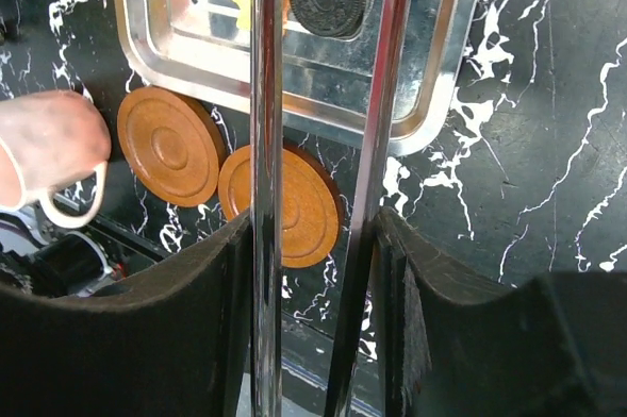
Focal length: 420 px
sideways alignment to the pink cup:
left: 22.4 cm
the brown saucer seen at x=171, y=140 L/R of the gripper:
left
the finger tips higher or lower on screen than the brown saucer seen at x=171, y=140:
lower
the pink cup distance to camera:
34.1 cm
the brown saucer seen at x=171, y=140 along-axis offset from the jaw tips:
16.1 cm
